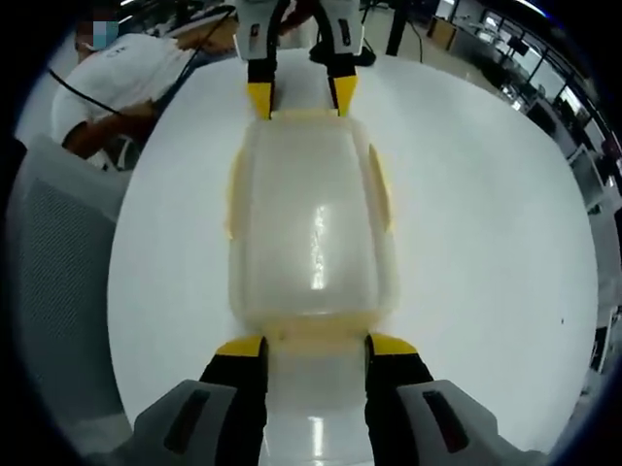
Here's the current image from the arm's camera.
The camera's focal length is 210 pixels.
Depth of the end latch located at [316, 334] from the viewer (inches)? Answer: 4.7 in
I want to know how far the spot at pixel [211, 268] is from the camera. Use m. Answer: 0.140 m
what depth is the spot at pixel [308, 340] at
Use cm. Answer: 12.0 cm
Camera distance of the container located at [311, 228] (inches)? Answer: 5.4 in
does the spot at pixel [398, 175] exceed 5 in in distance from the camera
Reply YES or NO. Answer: YES
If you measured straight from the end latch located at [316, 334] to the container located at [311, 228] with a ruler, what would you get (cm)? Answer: 7.0 cm
